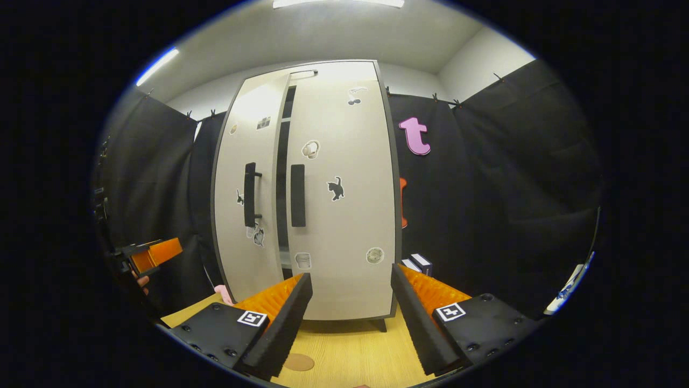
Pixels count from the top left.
depth margin the small box at pixel (418,261) over the tall pale cabinet at pixel (344,107): 16 cm.
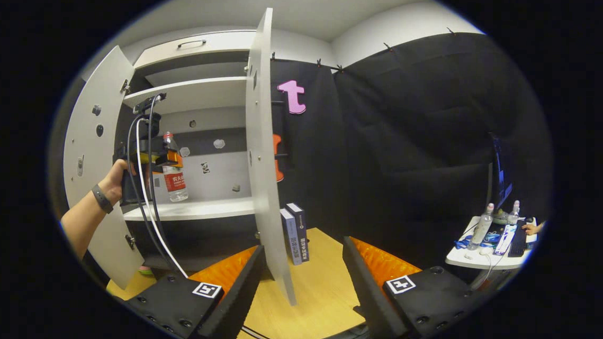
depth margin the black cloth wall at pixel (414,136) over the pale wood floor at pixel (319,295): 36 cm.
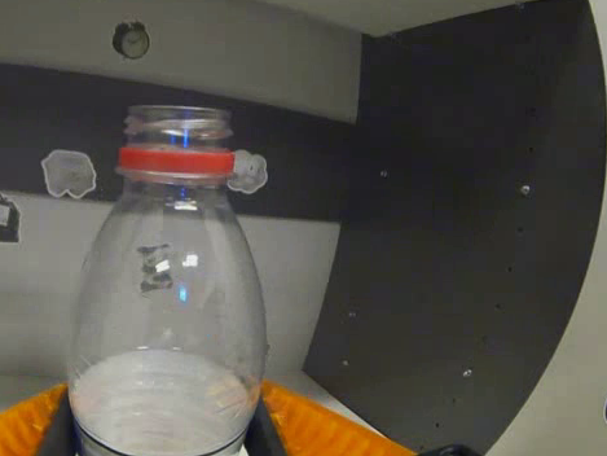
depth margin the spot at pixel (333,90) over the spot at pixel (124,38): 12 cm.
